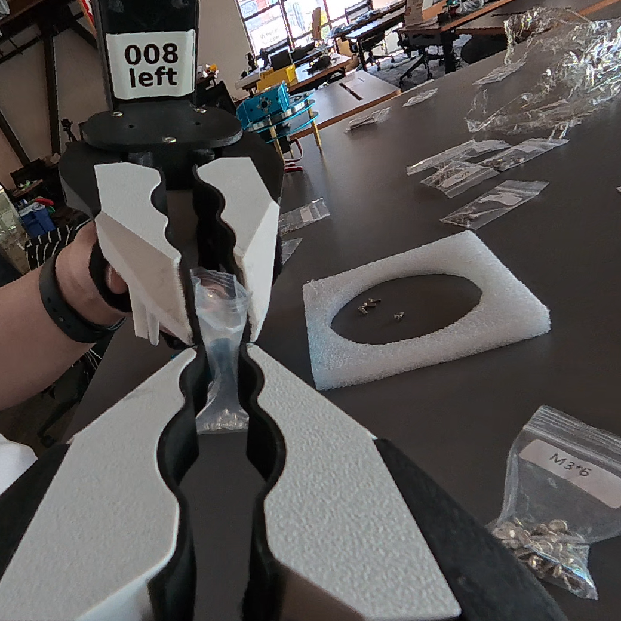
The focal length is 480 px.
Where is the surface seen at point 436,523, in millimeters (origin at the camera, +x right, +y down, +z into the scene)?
(20, 35, 78)

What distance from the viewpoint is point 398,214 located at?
45.8 centimetres

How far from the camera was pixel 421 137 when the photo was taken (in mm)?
648

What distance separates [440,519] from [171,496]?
0.045 m

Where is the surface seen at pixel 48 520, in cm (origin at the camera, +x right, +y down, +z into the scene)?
(-4.2, 3.4, 6.7)

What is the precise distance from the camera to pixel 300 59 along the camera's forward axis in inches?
201.42

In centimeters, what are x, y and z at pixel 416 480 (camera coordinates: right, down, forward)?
(1.8, 3.1, 8.7)

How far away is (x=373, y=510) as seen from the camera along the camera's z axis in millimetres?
78

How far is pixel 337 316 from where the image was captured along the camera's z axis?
337mm

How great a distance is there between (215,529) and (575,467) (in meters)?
0.140

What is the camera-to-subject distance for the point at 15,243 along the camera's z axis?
3754mm

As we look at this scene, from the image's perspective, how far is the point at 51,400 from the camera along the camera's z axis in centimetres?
239.7

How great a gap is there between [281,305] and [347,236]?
0.110 metres

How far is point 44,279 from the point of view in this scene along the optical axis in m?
0.289

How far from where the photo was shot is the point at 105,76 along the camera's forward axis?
230 mm
